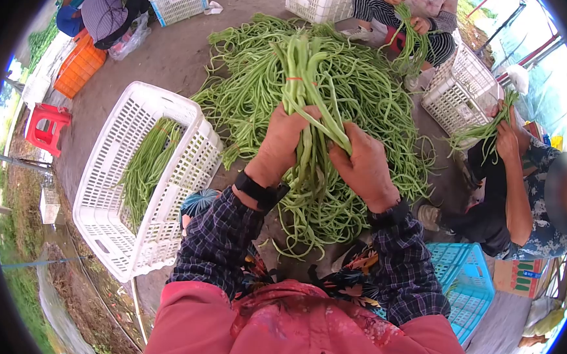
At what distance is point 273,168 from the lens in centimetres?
27.5

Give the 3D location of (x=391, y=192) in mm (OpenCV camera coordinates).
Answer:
(158, 22, 264)

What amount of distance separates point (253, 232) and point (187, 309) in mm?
154

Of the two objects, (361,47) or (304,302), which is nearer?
(304,302)

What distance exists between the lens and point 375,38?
104.6 centimetres

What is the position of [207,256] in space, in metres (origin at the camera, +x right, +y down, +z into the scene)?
(-0.110, 0.113, 0.257)

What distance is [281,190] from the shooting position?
1.111ft

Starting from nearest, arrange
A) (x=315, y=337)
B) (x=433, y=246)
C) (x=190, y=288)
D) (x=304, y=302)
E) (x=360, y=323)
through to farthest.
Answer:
(x=190, y=288) < (x=315, y=337) < (x=360, y=323) < (x=304, y=302) < (x=433, y=246)

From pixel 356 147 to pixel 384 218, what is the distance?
0.366 ft

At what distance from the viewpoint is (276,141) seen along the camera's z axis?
263mm

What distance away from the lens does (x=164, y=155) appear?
73.9 cm

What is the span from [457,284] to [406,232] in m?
0.932

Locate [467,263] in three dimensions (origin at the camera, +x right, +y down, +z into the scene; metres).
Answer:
(0.787, 0.372, 0.517)

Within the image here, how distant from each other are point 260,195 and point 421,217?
83.6cm

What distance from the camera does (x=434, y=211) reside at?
727mm

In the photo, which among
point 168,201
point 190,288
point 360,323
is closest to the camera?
point 190,288

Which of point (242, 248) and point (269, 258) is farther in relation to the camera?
point (269, 258)

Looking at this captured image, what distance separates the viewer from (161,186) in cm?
48.5

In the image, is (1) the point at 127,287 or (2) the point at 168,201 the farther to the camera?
(1) the point at 127,287

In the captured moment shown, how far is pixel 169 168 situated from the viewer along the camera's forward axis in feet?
1.613

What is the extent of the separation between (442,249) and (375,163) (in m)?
0.718

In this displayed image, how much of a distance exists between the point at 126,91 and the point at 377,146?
828 millimetres

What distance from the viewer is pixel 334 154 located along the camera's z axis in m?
0.278
